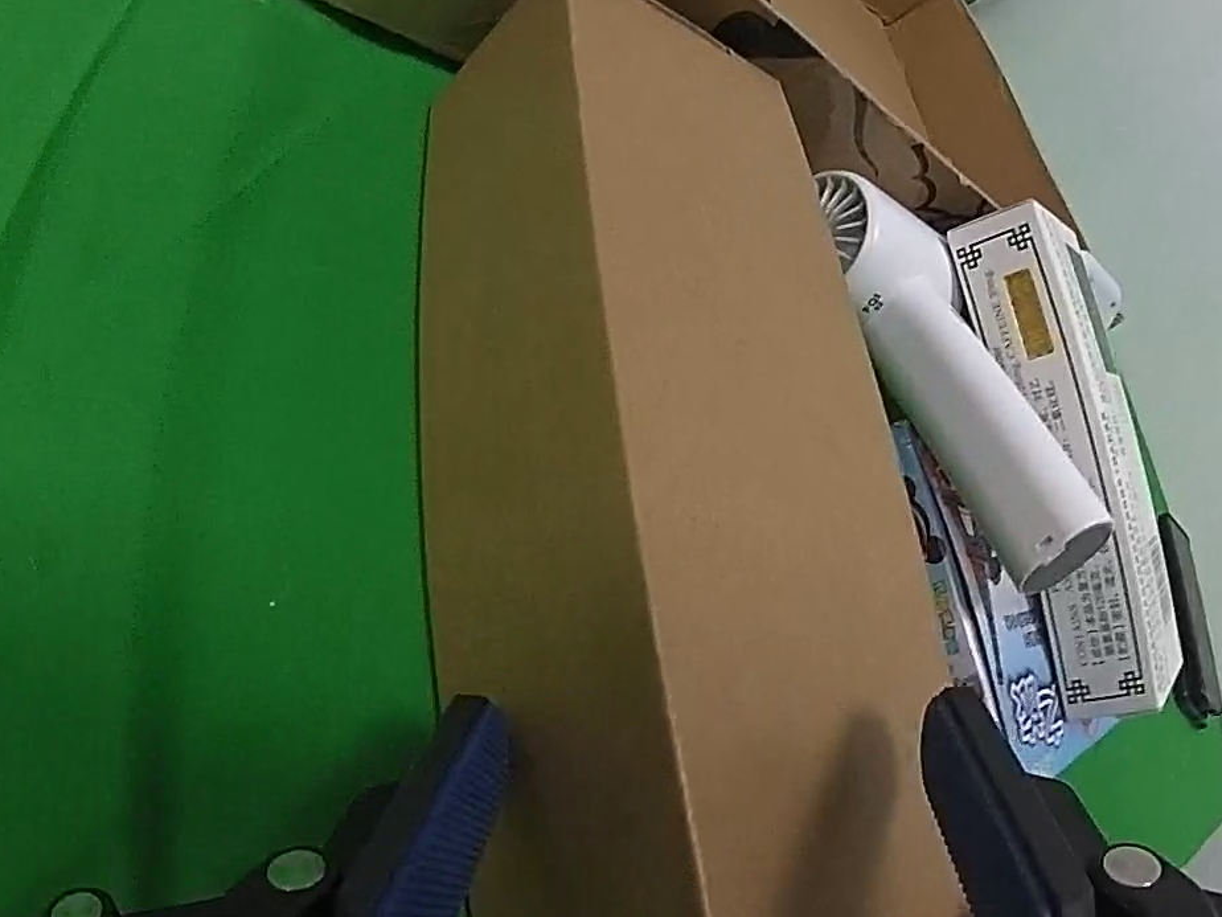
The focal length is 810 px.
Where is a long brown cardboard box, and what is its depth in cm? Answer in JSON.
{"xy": [687, 531], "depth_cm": 12.0}
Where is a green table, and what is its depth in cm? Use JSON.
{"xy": [50, 369], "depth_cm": 10.6}
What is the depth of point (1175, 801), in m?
0.421
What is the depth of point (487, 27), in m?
0.186
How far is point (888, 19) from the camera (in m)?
0.553
